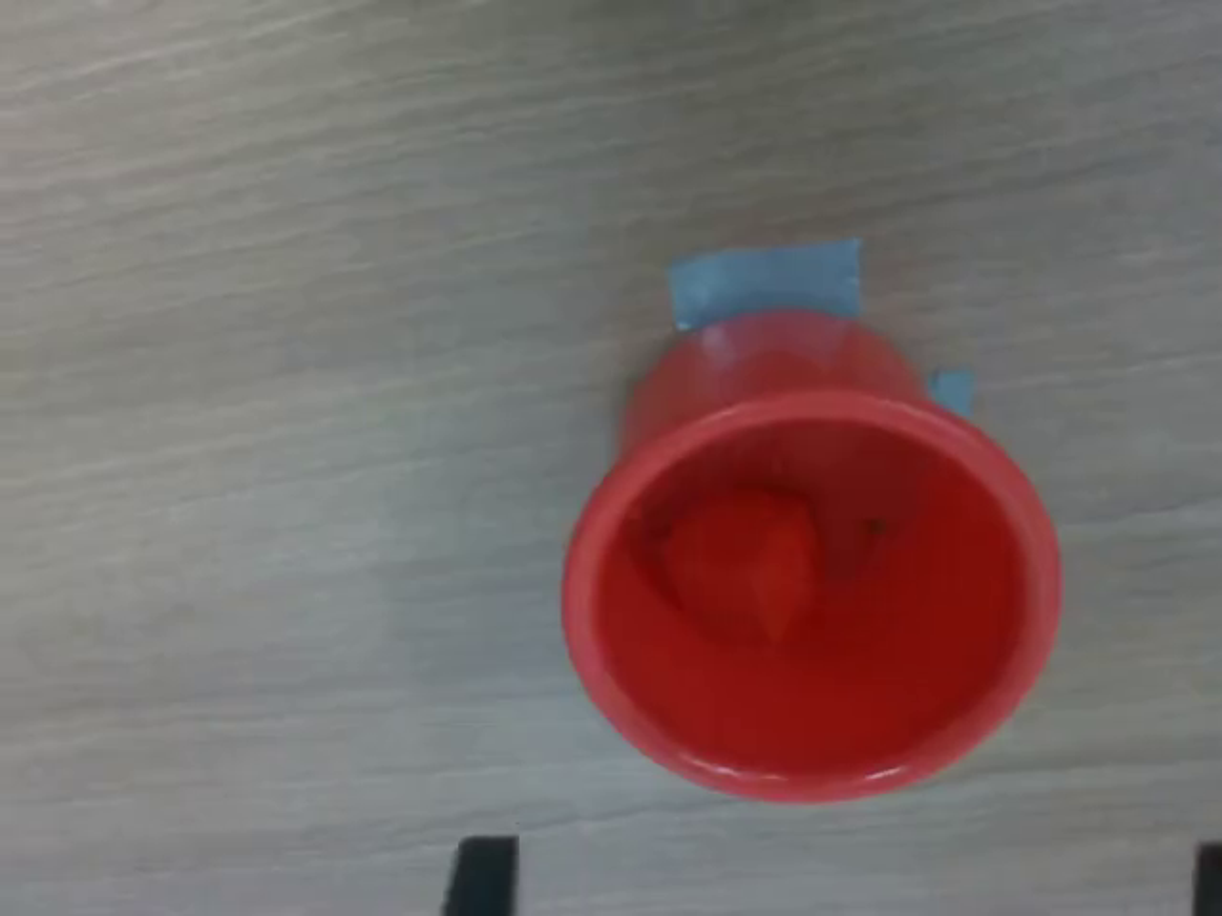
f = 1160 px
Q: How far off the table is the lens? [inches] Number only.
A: 10.5
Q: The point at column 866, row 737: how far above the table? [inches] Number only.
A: 2.6
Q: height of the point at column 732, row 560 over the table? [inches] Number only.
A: 1.1
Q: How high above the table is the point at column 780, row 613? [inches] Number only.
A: 1.1
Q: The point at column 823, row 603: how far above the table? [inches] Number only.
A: 0.7
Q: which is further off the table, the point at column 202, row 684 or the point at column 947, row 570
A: point at column 947, row 570
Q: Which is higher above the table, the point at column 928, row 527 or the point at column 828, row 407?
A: point at column 828, row 407
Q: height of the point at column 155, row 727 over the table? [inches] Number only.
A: 0.0
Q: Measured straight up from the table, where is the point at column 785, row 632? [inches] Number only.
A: 1.0
